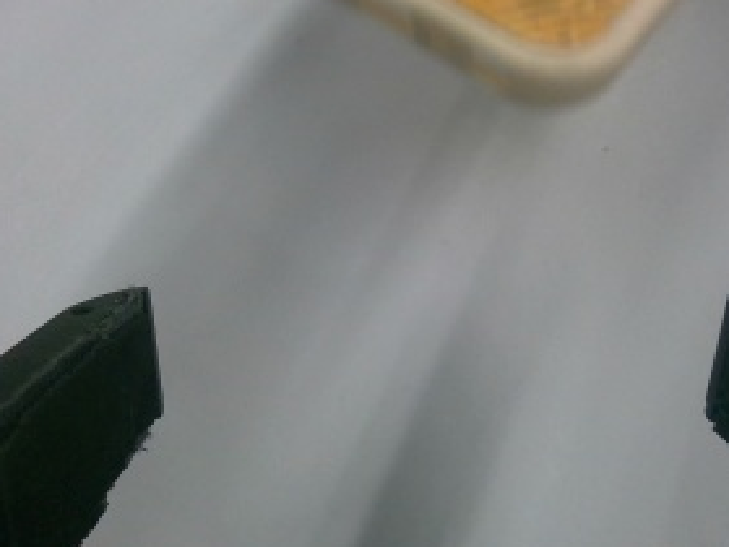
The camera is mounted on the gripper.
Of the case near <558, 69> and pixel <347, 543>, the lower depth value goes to the case near <558, 69>.
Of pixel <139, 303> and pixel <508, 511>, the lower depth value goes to pixel <139, 303>.
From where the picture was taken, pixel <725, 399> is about 7.6 centimeters away.
